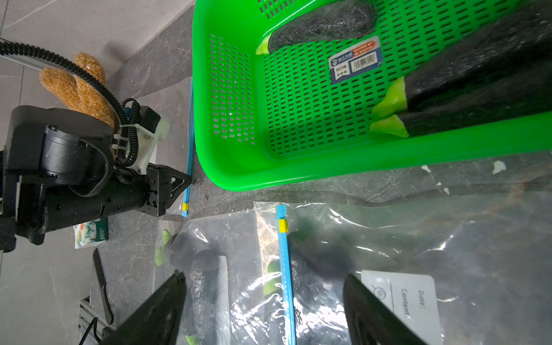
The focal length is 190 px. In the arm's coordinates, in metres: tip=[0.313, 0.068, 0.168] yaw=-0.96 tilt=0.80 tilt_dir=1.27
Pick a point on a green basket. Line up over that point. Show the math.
Green basket: at (282, 126)
Going straight down, the gripper lands at: (336, 237)
Error right in the image ~ -0.067 m
Error up in the image ~ 0.135 m
Image right, in the arm's axes = (cos(yaw), sin(yaw)) = (cos(-0.96), sin(-0.96)) = (0.574, -0.819)
Image up, in the arm's axes = (-sin(yaw), cos(yaw)) = (0.819, 0.574)
Move = error right * image right + error up * image up = -0.067 * (0.574, -0.819) + 0.135 * (0.819, 0.574) = (0.072, 0.132) m
Goal = tip + move = (0.313, 0.068) + (0.072, 0.132) = (0.385, 0.200) m
Length of the move = sqrt(0.072**2 + 0.132**2) = 0.150 m
Lined up to begin with (within 0.02 m)? 0.150 >= 0.02, so no
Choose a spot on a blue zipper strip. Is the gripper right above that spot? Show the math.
Blue zipper strip: at (280, 209)
Going straight down, the gripper lands at: (336, 237)
Error right in the image ~ -0.057 m
Error up in the image ~ 0.029 m
Image right, in the arm's axes = (cos(yaw), sin(yaw)) = (cos(-0.96), sin(-0.96)) = (0.574, -0.819)
Image up, in the arm's axes = (-sin(yaw), cos(yaw)) = (0.819, 0.574)
Move = error right * image right + error up * image up = -0.057 * (0.574, -0.819) + 0.029 * (0.819, 0.574) = (-0.009, 0.063) m
Goal = tip + move = (0.313, 0.068) + (-0.009, 0.063) = (0.304, 0.131) m
Length of the move = sqrt((-0.009)**2 + 0.063**2) = 0.064 m
Lined up (within 0.02 m)? 0.064 >= 0.02, so no
